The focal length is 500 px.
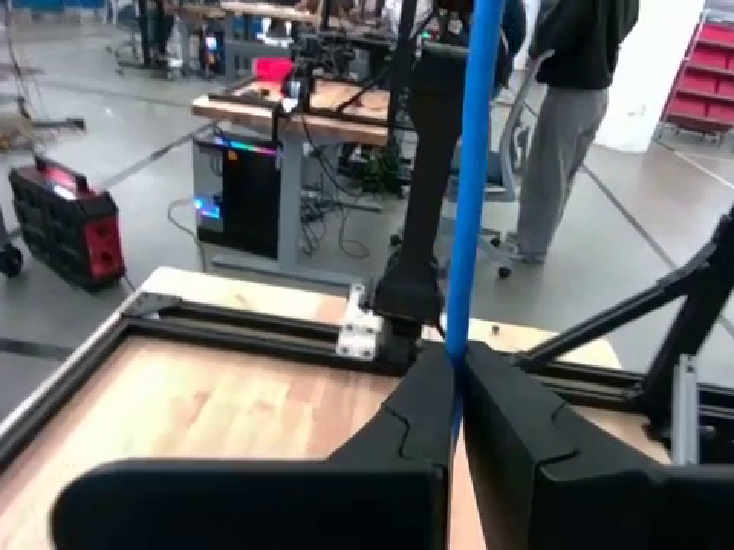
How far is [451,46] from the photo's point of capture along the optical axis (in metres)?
0.479

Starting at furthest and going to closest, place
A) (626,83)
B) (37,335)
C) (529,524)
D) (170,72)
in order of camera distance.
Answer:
(170,72) → (626,83) → (37,335) → (529,524)

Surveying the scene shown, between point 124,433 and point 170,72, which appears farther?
point 170,72

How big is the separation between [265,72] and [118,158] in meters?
1.495

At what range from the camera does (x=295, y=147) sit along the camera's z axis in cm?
209.3

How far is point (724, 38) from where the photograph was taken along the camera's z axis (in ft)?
16.211

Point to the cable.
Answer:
(470,167)

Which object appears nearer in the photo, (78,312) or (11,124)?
(78,312)

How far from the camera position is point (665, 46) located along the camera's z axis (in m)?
4.636

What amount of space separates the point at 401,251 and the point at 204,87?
5488 millimetres

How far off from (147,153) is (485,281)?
8.445 feet

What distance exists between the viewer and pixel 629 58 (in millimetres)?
4762

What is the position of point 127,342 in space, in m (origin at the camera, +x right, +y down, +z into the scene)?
(-0.317, 0.091, 0.683)

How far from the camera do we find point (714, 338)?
2.309 meters

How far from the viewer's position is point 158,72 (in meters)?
5.685

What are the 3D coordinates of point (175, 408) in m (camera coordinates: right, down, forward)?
(-0.222, 0.156, 0.592)

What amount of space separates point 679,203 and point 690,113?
204.3cm

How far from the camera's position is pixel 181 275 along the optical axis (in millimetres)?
833
